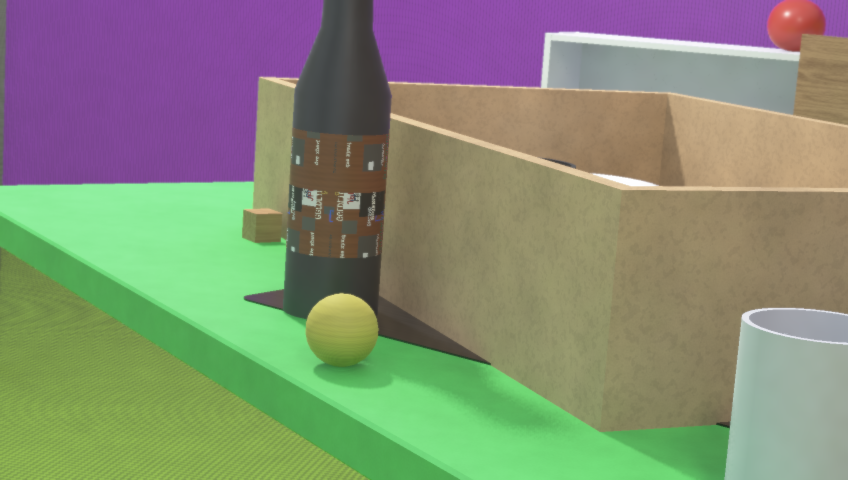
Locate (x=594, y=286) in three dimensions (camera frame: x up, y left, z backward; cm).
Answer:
(-2.3, -8.4, -75.5)

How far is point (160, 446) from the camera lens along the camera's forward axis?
268.2 cm

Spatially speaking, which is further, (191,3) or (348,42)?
(191,3)

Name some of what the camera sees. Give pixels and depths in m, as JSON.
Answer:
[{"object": "ball", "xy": [341, 330], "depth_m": 0.819}]

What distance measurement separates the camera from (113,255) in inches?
43.36

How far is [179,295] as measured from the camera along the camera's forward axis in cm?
98.7

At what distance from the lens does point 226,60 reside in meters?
4.009

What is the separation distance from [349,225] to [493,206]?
0.109 metres

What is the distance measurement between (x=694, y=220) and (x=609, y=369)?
0.084m

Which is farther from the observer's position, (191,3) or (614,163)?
(191,3)

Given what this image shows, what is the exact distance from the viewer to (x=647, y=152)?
55.75 inches

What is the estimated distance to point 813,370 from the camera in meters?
0.628

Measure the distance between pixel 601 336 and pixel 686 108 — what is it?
673 mm

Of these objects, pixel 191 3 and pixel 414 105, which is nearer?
pixel 414 105

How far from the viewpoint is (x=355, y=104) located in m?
0.916

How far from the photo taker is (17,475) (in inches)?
97.89

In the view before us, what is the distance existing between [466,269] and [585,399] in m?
0.155

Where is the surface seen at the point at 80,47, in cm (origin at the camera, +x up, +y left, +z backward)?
(52.5, 93.7, -418.4)
